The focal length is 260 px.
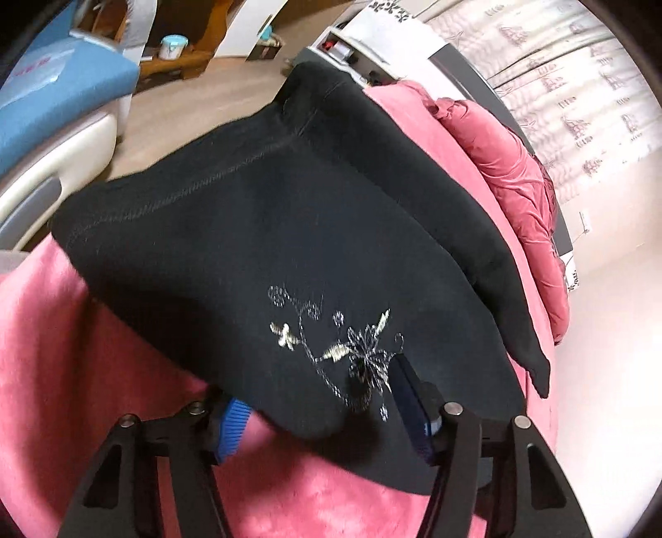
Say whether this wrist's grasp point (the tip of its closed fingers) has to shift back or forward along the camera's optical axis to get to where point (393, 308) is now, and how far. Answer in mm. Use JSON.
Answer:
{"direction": "forward", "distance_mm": 41}

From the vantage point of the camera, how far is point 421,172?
0.199 metres

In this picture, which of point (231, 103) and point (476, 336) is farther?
point (231, 103)

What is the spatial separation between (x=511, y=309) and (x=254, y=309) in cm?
31.1

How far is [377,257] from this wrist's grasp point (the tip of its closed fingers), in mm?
82

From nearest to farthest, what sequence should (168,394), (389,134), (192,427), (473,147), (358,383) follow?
(192,427), (168,394), (358,383), (389,134), (473,147)

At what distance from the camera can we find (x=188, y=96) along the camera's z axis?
2.251ft

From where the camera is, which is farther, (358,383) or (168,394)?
(358,383)

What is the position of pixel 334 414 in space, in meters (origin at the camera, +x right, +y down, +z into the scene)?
(0.004, 0.060, 0.111)

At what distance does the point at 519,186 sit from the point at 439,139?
2.035ft

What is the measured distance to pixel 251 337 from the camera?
0.103m

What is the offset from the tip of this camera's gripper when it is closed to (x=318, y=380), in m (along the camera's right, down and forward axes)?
(-0.003, 0.008, -0.017)

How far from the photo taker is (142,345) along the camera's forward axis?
85mm

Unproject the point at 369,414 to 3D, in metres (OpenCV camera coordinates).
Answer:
(0.023, 0.066, 0.121)

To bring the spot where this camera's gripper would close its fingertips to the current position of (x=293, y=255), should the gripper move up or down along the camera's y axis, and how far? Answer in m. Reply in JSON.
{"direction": "up", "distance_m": 0.052}

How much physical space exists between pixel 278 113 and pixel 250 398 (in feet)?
0.715

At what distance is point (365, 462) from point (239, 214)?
15.0 centimetres

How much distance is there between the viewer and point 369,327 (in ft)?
0.500

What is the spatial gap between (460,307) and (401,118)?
15.97 inches

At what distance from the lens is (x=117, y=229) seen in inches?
3.26

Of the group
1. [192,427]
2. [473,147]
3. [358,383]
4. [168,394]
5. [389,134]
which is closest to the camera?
[192,427]

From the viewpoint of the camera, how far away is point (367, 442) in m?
0.115

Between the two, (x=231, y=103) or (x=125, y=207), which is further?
(x=231, y=103)

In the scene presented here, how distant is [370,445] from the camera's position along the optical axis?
115 millimetres

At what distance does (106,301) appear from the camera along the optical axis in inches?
3.09

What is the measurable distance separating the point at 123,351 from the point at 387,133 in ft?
0.779

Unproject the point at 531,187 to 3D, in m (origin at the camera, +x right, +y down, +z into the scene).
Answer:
(0.983, -0.480, 0.852)
